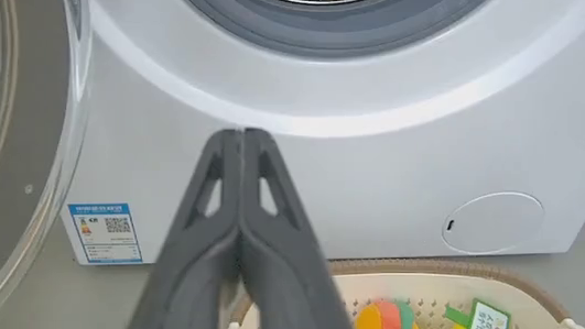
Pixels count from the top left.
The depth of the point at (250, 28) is 0.476 m.
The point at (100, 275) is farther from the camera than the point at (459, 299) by 0.159 m.
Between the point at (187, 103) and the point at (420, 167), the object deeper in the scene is the point at (420, 167).
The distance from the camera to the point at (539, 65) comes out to 0.497 m.
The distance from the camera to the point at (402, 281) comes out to 0.539 m.
